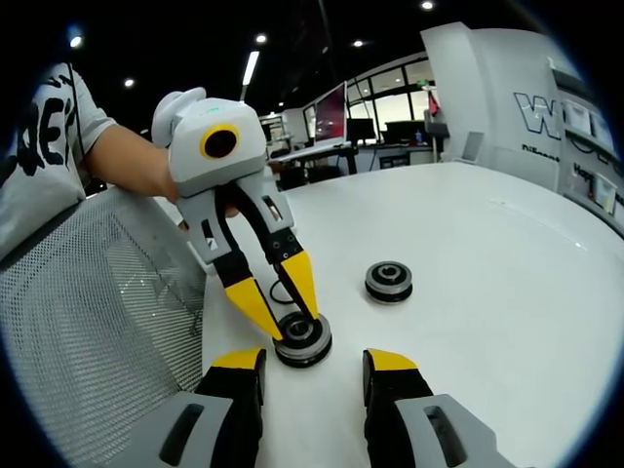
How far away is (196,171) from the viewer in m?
0.118

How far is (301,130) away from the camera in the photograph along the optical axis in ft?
15.946

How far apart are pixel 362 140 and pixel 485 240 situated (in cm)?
281.3

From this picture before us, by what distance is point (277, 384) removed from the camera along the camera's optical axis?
0.117 meters

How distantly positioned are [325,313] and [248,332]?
69 millimetres

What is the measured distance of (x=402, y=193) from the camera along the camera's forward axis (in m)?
0.435

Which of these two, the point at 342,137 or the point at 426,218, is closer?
the point at 426,218

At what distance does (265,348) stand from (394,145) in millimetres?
2317

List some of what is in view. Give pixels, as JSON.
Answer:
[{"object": "dark outer ring", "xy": [370, 283]}]

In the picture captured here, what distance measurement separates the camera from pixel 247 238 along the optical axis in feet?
1.128

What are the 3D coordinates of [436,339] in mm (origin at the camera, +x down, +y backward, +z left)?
(67, -123, -90)

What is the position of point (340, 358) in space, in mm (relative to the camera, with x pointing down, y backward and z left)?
(77, -130, -19)

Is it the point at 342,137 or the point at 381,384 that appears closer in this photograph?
the point at 381,384

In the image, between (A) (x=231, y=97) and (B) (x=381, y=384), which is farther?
(A) (x=231, y=97)

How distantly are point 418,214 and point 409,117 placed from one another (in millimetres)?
3775

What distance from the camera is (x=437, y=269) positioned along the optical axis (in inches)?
7.53

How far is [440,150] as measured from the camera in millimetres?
2024

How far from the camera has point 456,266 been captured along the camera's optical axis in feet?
0.614
